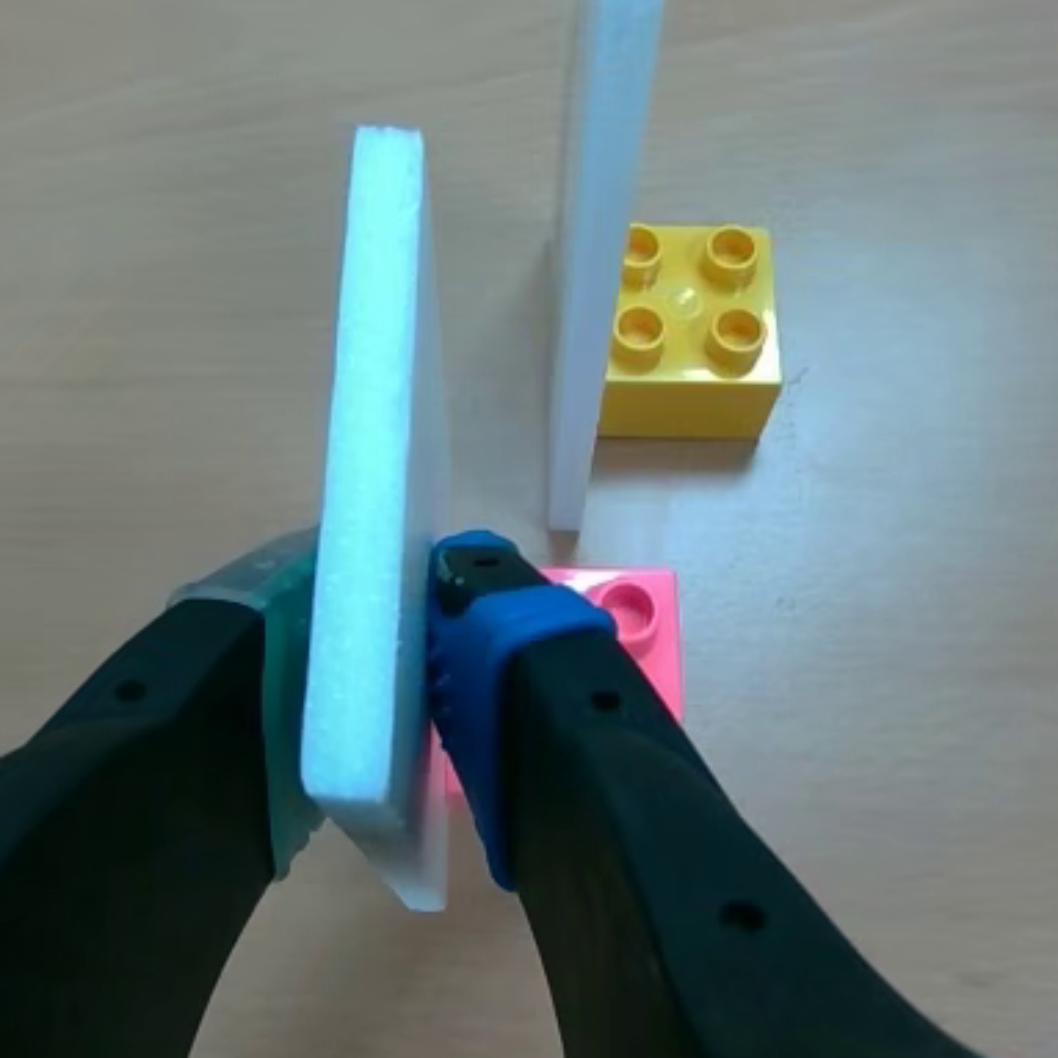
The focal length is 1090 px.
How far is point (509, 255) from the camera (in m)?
0.223
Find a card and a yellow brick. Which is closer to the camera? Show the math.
Card: at (374, 470), depth ~ 9.5 cm
Yellow brick: at (694, 332), depth ~ 18.0 cm
Depths: 9.5 < 18.0
Answer: card
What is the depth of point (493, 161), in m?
0.232
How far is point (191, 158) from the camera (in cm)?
23.5
